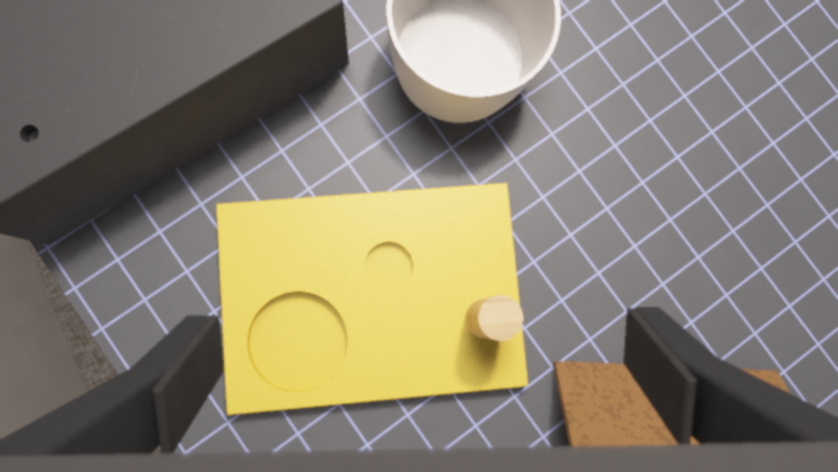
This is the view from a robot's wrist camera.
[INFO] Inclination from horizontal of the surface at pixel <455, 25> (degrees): 0
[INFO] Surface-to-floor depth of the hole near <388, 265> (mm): 4
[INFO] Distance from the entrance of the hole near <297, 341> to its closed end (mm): 6
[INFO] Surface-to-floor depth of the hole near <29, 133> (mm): 7
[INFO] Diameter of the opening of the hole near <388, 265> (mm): 21
